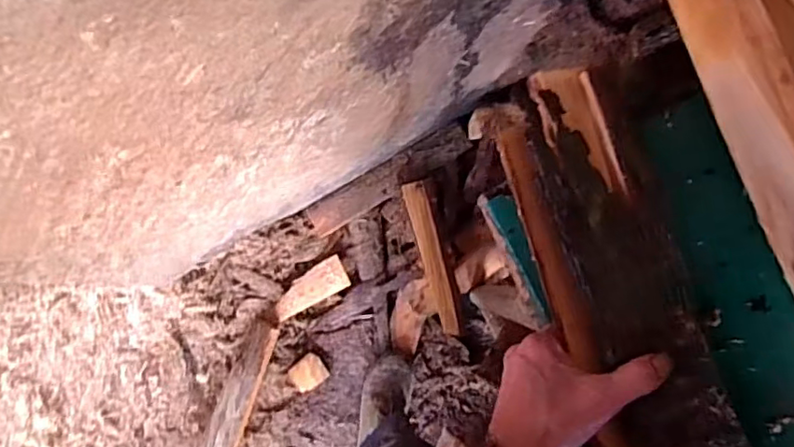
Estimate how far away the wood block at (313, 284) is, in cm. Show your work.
Edge pixels: (275, 307), (345, 269)
True size ≈ 17.4 cm
Size in the image = sqrt((345 - 275)^2 + (307 - 269)^2) = 80 px
Focal length ≈ 570 px
Distance from the camera = focal length * true size / size in the image = 570 * 17.4 / 80 = 124.0 cm
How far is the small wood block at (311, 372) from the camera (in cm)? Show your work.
Edge pixels: (291, 385), (321, 359)
True size ≈ 8.7 cm
Size in the image = sqrt((321 - 291)^2 + (385 - 359)^2) = 40 px
Distance from the camera = focal length * true size / size in the image = 570 * 8.7 / 40 = 124.0 cm
